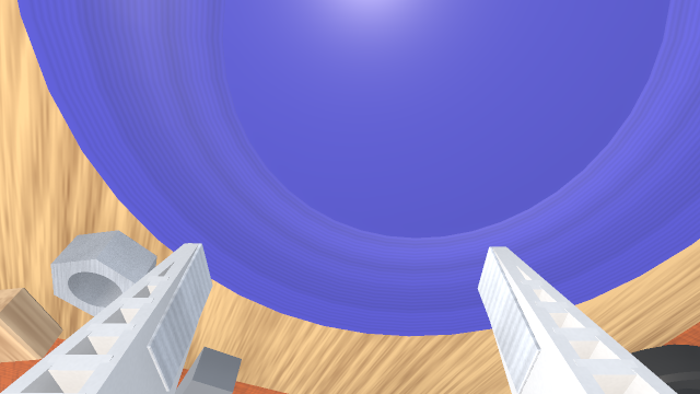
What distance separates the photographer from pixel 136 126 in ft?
0.461

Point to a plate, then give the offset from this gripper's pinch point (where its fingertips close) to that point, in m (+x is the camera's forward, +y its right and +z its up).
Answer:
(389, 142), offset (0.035, 0.017, 0.044)

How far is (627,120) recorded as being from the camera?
0.481 feet

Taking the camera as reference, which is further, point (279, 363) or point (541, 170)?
point (279, 363)

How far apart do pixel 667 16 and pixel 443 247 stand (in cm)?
11.8

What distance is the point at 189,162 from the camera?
0.499 feet

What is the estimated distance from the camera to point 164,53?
129 millimetres

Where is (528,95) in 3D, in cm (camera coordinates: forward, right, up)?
(14.2, 6.7, 3.8)

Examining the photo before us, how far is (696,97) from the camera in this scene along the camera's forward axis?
13.6 centimetres

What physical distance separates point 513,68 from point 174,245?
15.5cm

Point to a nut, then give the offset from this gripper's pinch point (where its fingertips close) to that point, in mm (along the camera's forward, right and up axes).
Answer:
(103, 259), offset (55, -111, -7)

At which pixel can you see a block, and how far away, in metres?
(24, 327), 0.209 metres

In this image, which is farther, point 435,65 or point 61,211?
point 61,211

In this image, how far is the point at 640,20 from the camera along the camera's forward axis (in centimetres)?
12.6

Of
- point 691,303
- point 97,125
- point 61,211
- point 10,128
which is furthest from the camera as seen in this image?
point 691,303

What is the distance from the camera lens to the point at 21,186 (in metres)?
0.174

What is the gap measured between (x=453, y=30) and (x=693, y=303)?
0.694 ft

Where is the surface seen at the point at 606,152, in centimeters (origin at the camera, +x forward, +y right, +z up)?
(15.4, 10.4, 1.8)

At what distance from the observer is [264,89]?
14.2 centimetres

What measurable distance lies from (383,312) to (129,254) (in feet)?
0.422
